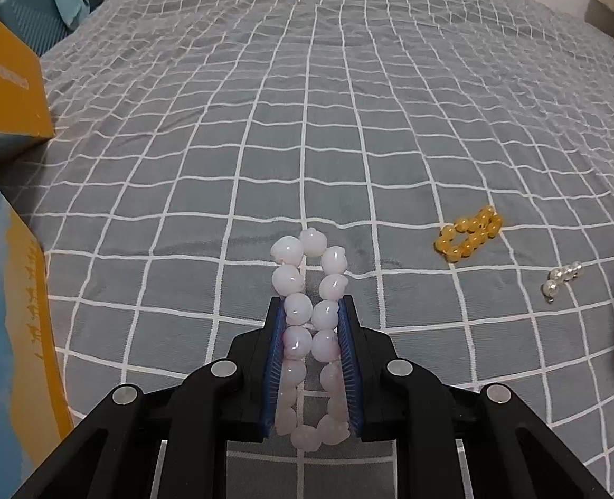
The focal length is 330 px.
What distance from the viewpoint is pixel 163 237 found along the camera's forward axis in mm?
205

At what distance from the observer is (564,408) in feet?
0.446

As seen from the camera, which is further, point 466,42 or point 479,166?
point 466,42

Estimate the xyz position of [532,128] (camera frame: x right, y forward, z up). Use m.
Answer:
(0.266, 0.296, 0.140)

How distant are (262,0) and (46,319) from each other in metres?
0.731

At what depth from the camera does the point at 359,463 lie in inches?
5.42

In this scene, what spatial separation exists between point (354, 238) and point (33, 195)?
12.02 inches

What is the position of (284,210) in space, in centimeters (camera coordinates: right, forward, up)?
(-1.5, 21.9, 2.6)

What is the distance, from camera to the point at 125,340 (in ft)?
0.536

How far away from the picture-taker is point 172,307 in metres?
0.176

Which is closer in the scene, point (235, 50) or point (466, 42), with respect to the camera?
point (235, 50)

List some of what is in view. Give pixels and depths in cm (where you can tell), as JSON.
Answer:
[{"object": "pale pink bead bracelet", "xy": [308, 281]}, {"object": "orange bead bracelet", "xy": [469, 234]}, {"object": "grey checked bedspread", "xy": [313, 96], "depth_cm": 31.1}]

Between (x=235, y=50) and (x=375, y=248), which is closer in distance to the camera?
(x=375, y=248)

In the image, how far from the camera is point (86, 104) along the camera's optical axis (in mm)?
333

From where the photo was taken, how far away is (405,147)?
26.1 cm

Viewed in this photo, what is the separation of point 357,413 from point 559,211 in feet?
0.881

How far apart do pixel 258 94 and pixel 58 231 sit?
23.9 cm

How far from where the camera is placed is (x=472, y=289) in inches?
7.25
